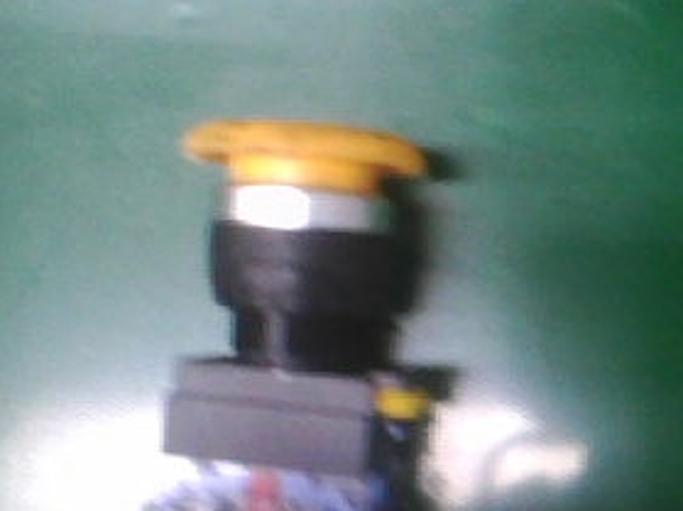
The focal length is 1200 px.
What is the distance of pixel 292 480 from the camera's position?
174 millimetres

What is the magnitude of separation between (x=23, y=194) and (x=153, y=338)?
36mm

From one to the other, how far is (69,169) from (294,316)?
0.193 ft

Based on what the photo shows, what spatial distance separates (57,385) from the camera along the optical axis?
0.213 meters

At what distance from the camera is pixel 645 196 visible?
0.643 ft

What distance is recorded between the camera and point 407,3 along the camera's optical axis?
0.676 ft

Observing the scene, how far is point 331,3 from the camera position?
8.21 inches

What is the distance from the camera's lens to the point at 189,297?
20.9 centimetres

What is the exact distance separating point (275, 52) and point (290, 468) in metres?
0.075

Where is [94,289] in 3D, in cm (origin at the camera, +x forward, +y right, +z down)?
(21.3, -4.4, 0.6)

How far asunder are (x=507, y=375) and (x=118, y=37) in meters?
0.091

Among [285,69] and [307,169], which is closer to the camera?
[307,169]

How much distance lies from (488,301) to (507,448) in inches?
0.95

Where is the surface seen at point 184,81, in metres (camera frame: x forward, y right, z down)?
(0.213, -0.028, -0.031)

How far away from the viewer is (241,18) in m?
0.212

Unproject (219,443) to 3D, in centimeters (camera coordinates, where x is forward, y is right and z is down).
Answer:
(17.7, -1.8, 2.8)

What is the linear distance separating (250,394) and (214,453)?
1.0 cm

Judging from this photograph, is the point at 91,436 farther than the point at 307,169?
Yes

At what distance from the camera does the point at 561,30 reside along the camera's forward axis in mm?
201

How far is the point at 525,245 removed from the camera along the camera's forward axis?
19.9 cm

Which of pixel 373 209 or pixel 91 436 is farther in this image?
pixel 91 436
